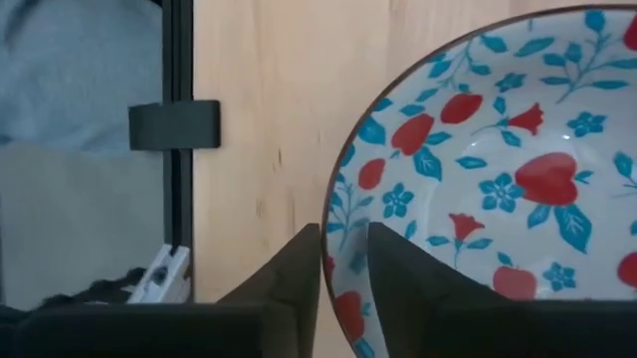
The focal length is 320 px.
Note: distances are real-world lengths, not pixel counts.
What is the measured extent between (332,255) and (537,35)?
0.264 feet

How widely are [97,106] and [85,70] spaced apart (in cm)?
4.1

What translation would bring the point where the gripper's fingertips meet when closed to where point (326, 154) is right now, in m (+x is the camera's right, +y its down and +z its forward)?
(-0.005, -0.031, 0.046)

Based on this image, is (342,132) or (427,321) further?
(342,132)

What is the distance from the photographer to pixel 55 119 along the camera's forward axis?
0.39m

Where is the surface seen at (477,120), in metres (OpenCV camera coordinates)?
(0.055, -0.021, 0.109)

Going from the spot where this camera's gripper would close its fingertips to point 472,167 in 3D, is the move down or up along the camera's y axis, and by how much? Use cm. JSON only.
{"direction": "up", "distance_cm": 2.4}

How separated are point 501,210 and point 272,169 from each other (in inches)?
4.05

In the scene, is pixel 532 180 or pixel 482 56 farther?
pixel 532 180

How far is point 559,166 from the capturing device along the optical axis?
0.11 m

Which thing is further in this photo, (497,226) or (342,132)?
(342,132)

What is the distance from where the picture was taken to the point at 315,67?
154 millimetres

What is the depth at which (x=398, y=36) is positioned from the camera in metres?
0.14

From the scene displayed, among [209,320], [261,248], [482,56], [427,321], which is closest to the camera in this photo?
[209,320]

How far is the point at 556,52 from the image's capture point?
0.286 feet

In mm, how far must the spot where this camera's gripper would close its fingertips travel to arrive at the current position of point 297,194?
58

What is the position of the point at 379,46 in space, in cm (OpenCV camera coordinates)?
(2.9, -6.0, 14.4)

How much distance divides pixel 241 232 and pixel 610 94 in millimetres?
159

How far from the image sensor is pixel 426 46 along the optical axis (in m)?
0.14

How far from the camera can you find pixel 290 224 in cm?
16.4

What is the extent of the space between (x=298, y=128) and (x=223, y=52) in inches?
2.31

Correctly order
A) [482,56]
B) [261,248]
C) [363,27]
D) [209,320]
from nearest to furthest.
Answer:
[209,320], [482,56], [363,27], [261,248]

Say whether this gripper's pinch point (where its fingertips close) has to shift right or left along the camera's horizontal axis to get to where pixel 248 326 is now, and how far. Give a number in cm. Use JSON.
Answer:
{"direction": "left", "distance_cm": 1.8}

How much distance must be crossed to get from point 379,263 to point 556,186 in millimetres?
71

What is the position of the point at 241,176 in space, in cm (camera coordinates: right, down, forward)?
(-3.9, -0.3, 17.2)

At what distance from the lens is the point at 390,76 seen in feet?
0.47

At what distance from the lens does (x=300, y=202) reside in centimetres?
16.2
